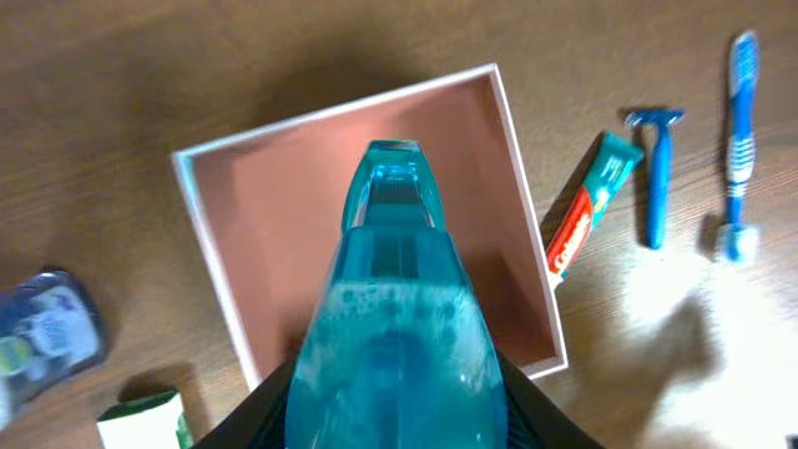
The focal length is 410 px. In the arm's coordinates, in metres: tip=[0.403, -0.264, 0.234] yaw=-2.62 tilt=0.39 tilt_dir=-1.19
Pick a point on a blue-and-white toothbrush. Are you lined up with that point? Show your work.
Blue-and-white toothbrush: at (738, 243)
Spot straight below the gripper: (397, 368)
Gap right in the picture ~ 0.298 m
Gap up in the picture ~ 0.005 m
Picture right, in the arm's axes = (cos(yaw), sin(yaw)) = (cos(-2.62), sin(-2.62)) = (-0.867, -0.498)
Picture up, in the arm's axes = (-sin(yaw), cos(yaw)) = (0.498, -0.867)
Move = gap right * picture right + gap up * picture up = 0.298 * (-0.867, -0.498) + 0.005 * (0.498, -0.867) = (-0.256, -0.153) m
Target = tip + move = (0.403, -0.264) + (-0.256, -0.153) = (0.147, -0.417) m
Length of the move = sqrt((-0.256)**2 + (-0.153)**2) = 0.298 m
Lined up (within 0.02 m)? 0.298 >= 0.02, so no
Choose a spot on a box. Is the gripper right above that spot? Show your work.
Box: at (264, 178)
Spot straight below the gripper: (397, 368)
Gap right in the picture ~ -0.096 m
Gap up in the picture ~ 0.054 m
Picture right, in the arm's axes = (cos(yaw), sin(yaw)) = (cos(-2.62), sin(-2.62)) = (-0.867, -0.498)
Picture up, in the arm's axes = (-sin(yaw), cos(yaw)) = (0.498, -0.867)
Move = gap right * picture right + gap up * picture up = -0.096 * (-0.867, -0.498) + 0.054 * (0.498, -0.867) = (0.110, 0.001) m
Target = tip + move = (0.403, -0.264) + (0.110, 0.001) = (0.513, -0.263) m
Length of the move = sqrt(0.110**2 + 0.001**2) = 0.110 m
Lined up (within 0.02 m)? 0.110 >= 0.02, so no
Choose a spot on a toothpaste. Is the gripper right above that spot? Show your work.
Toothpaste: at (619, 156)
Spot straight below the gripper: (397, 368)
Gap right in the picture ~ 0.191 m
Gap up in the picture ~ 0.076 m
Picture right, in the arm's axes = (cos(yaw), sin(yaw)) = (cos(-2.62), sin(-2.62)) = (-0.867, -0.498)
Picture up, in the arm's axes = (-sin(yaw), cos(yaw)) = (0.498, -0.867)
Move = gap right * picture right + gap up * picture up = 0.191 * (-0.867, -0.498) + 0.076 * (0.498, -0.867) = (-0.128, -0.161) m
Target = tip + move = (0.403, -0.264) + (-0.128, -0.161) = (0.275, -0.425) m
Length of the move = sqrt((-0.128)**2 + (-0.161)**2) = 0.206 m
Lined up (within 0.02 m)? 0.206 >= 0.02, so no
